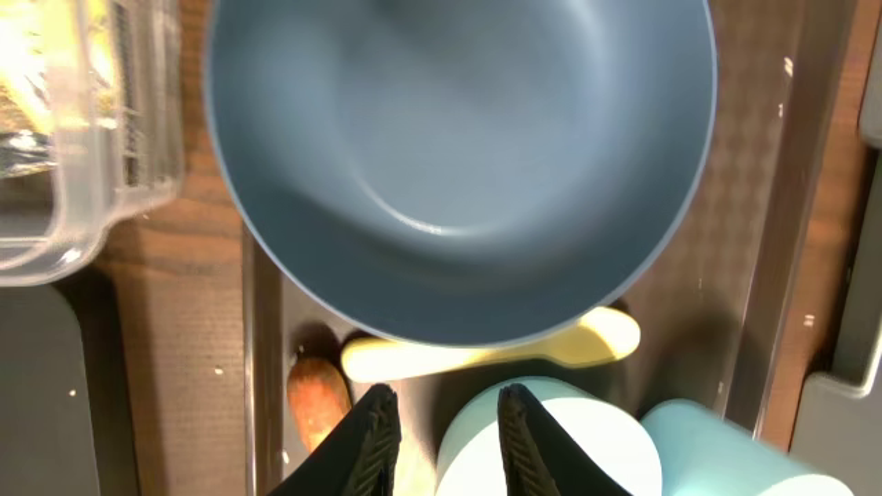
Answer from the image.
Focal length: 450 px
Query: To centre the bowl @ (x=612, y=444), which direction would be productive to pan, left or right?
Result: right
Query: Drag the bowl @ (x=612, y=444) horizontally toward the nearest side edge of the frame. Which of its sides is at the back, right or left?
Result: left
